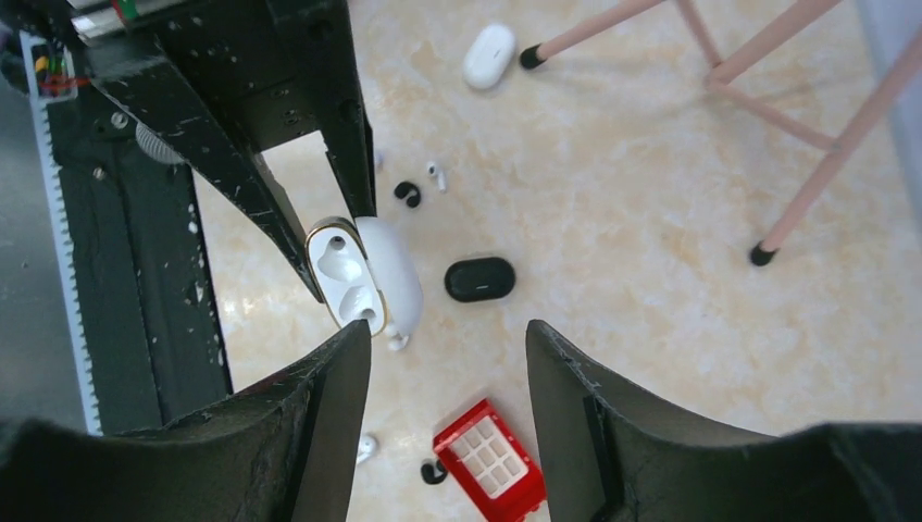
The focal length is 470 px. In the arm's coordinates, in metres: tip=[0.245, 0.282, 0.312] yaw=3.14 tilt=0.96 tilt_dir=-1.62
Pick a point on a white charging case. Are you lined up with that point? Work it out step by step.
White charging case: pixel (488, 57)
Where the gripper would land if lowered vertically: (432, 313)
Offset right in the picture ≈ 0.052 m
Offset up in the picture ≈ 0.242 m
Picture right, in the arm's axes = (cos(yaw), sin(yaw)) = (cos(3.14), sin(3.14)) = (-1.000, 0.002)
Picture up, in the arm's axes = (-sin(yaw), cos(yaw)) = (-0.002, -1.000)
Move = offset right × picture right + offset up × picture up = 0.052 × (-1.000, 0.002) + 0.242 × (-0.002, -1.000) = (-0.052, -0.242) m
Target = tip + move = (0.245, 0.282) + (-0.052, -0.242) = (0.193, 0.040) m
Length of the move = √((-0.052)² + (-0.242)²) = 0.248 m
Lined up (within 0.02 m)? 0.248 ≥ 0.02, so no
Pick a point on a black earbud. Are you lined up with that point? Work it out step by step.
Black earbud: pixel (405, 189)
Where the gripper would land if lowered vertically: (432, 313)
Offset right in the picture ≈ -0.027 m
Offset up in the picture ≈ 0.117 m
Picture right, in the arm's axes = (cos(yaw), sin(yaw)) = (cos(3.14), sin(3.14)) = (-1.000, 0.002)
Picture up, in the arm's axes = (-sin(yaw), cos(yaw)) = (-0.002, -1.000)
Move = offset right × picture right + offset up × picture up = -0.027 × (-1.000, 0.002) + 0.117 × (-0.002, -1.000) = (0.027, -0.117) m
Target = tip + move = (0.245, 0.282) + (0.027, -0.117) = (0.272, 0.165) m
Length of the move = √(0.027² + (-0.117)²) = 0.120 m
Lined up (within 0.02 m)? 0.120 ≥ 0.02, so no
